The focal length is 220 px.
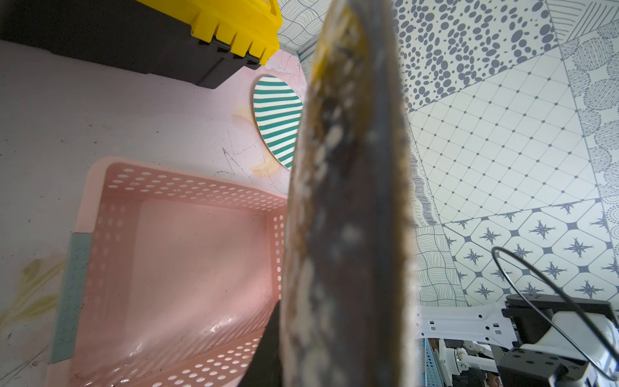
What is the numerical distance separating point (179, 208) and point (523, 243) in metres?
0.85

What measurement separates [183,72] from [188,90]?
1.31 inches

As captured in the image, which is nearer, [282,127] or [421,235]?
[282,127]

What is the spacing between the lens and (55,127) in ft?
0.75

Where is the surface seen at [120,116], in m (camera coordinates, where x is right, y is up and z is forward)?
(-0.236, 0.086, 0.278)

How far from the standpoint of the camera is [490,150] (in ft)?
1.95

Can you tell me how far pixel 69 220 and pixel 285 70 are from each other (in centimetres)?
57.7

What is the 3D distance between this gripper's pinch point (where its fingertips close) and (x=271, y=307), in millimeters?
330

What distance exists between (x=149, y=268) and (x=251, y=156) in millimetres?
247

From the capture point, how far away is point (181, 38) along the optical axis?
0.26 meters

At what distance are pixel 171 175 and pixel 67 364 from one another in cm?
15.6

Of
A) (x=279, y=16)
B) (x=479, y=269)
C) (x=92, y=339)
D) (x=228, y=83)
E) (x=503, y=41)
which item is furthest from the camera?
(x=479, y=269)

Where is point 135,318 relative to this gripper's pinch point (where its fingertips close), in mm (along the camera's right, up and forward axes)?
(-187, -84, 144)

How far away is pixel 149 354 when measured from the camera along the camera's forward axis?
0.24m

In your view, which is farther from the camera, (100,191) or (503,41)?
(503,41)

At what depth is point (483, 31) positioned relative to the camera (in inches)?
21.57

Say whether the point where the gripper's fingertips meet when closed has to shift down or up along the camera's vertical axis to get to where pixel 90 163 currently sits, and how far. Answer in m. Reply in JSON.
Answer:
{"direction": "up", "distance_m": 0.076}

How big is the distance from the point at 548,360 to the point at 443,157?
0.52m

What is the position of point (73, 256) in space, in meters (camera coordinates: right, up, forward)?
(-0.170, -0.047, 0.159)

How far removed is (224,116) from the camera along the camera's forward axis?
412 mm

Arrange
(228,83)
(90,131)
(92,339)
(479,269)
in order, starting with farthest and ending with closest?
(479,269) > (228,83) > (90,131) > (92,339)

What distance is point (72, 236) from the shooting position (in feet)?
0.53

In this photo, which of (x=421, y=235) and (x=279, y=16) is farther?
(x=421, y=235)

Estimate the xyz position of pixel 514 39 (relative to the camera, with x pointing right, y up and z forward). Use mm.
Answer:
(503, 335, 523)

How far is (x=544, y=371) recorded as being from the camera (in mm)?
215

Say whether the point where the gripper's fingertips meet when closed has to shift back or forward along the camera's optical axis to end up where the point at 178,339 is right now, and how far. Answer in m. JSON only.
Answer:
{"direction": "forward", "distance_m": 0.170}

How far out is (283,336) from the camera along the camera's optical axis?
6.3 centimetres
